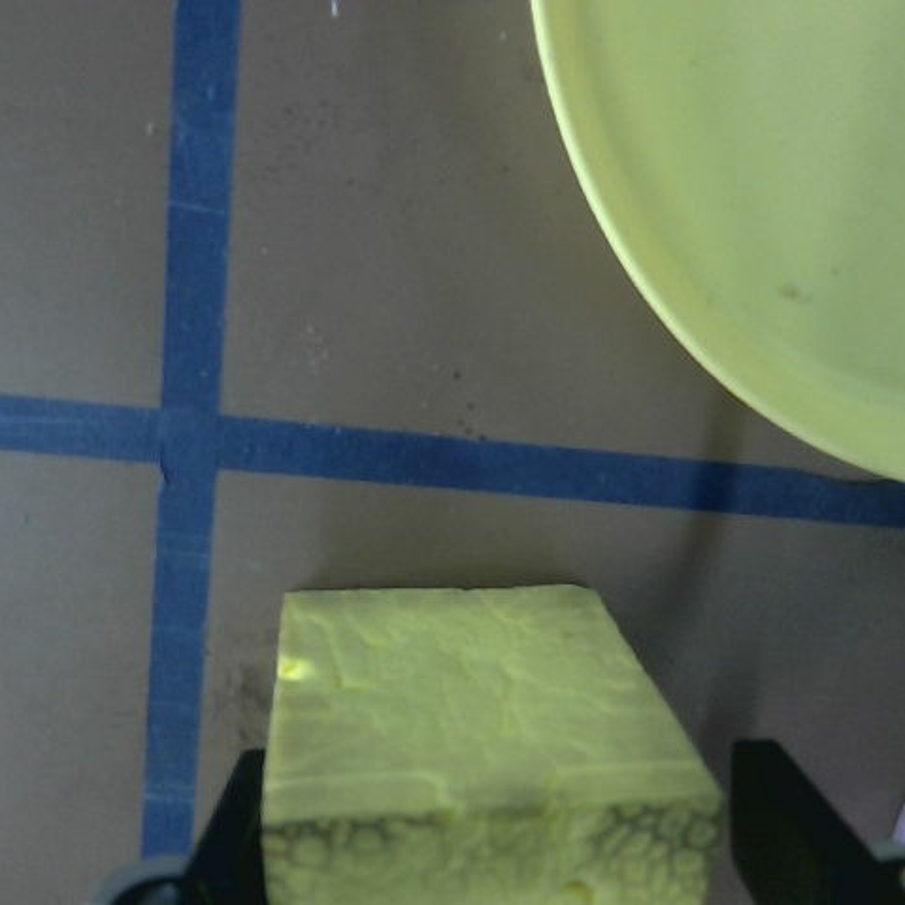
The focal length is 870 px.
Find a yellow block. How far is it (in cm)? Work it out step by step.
Pixel: (472, 736)
Opposite edges: (268, 744), (691, 744)
Size in the image = 691 - 268 = 423 px
Actual size: about 5.9 cm
Depth = focal length * actual size / size in the image = 870 * 5.9 / 423 = 12.1 cm
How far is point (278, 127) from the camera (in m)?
0.14
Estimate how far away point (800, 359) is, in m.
0.15
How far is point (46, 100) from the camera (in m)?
0.14
